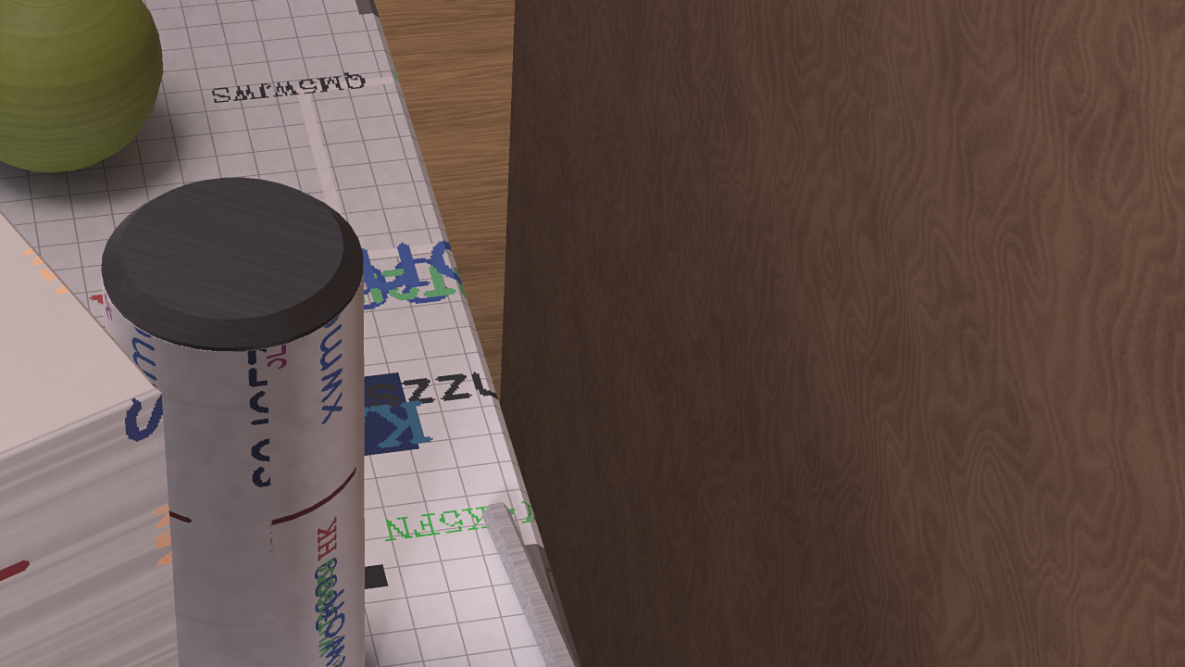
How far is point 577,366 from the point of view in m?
1.44

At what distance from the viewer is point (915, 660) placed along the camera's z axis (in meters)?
0.96

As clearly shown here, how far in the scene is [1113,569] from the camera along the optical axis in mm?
783

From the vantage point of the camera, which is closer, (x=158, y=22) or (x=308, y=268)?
(x=308, y=268)

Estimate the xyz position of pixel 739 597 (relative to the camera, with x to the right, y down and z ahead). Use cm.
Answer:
(5.7, 10.3, 117.8)

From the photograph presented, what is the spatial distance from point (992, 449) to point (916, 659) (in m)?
0.12

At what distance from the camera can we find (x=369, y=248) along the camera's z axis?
822 millimetres

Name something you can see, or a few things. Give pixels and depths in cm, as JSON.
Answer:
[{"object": "can", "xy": [253, 414], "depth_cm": 60.7}]

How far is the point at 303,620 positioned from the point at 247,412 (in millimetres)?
65

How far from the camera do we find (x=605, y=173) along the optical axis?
1.32m

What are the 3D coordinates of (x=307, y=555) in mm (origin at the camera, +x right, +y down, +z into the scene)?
(-60, 47, 640)

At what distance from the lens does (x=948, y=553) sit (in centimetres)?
91.6

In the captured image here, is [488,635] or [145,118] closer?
[488,635]

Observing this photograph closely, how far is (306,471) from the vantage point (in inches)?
24.56

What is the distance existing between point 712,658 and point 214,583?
61.5cm

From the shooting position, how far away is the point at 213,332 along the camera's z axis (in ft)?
1.95

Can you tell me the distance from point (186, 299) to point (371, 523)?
6.15 inches

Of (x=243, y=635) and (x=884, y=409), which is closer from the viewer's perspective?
(x=243, y=635)
